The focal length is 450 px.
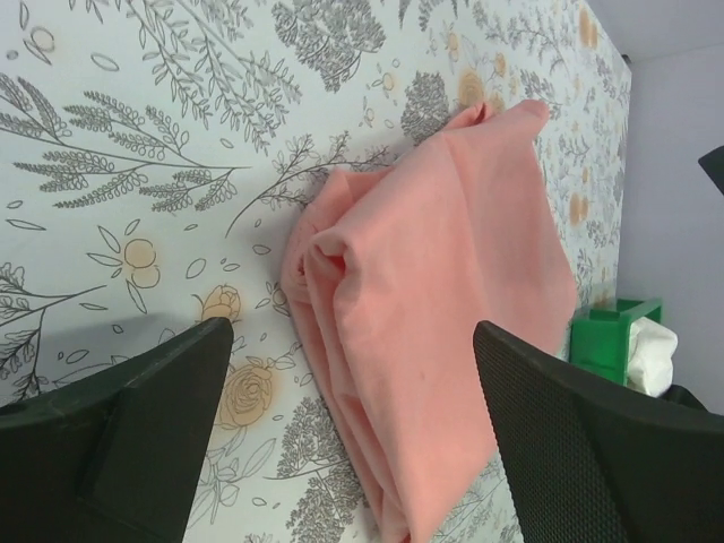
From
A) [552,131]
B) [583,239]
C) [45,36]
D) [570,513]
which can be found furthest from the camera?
[583,239]

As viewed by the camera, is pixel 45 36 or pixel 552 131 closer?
pixel 45 36

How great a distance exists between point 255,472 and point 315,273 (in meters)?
0.092

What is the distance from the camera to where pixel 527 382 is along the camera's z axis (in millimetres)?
102

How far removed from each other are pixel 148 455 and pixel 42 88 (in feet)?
0.357

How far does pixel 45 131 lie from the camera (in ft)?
0.420

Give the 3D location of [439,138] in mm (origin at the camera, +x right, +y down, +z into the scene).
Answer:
(46, -73, 238)

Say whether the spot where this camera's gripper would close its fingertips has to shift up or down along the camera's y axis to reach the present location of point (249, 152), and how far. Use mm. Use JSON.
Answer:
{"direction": "up", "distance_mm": 68}

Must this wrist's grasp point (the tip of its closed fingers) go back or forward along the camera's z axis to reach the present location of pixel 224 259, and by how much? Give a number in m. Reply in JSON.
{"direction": "forward", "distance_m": 0.026}

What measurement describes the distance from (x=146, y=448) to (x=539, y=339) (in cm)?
28.9

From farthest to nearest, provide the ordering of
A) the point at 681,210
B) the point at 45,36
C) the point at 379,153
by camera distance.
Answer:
the point at 681,210 > the point at 379,153 > the point at 45,36

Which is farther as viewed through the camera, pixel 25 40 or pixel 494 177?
pixel 494 177

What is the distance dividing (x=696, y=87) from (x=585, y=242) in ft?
1.068

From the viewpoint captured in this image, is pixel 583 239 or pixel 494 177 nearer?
pixel 494 177

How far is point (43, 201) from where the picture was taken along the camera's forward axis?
0.129 m

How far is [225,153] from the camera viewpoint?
0.172 meters

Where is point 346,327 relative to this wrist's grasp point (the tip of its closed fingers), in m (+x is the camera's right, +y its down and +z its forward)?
(-0.001, 0.003, 0.034)

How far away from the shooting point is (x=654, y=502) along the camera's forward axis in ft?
0.200

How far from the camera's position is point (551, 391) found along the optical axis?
9.0cm

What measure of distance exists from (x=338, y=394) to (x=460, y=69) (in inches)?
9.06

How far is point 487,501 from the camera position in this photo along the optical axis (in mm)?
379

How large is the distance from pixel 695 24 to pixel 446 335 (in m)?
0.614

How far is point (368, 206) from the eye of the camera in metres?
0.187

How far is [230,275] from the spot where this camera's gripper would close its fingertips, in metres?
0.058

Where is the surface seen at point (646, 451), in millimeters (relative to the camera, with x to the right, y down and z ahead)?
(41, 25, 61)

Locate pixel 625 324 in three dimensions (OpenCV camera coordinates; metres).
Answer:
(0.297, 0.053, 0.480)

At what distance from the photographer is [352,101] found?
0.223 meters
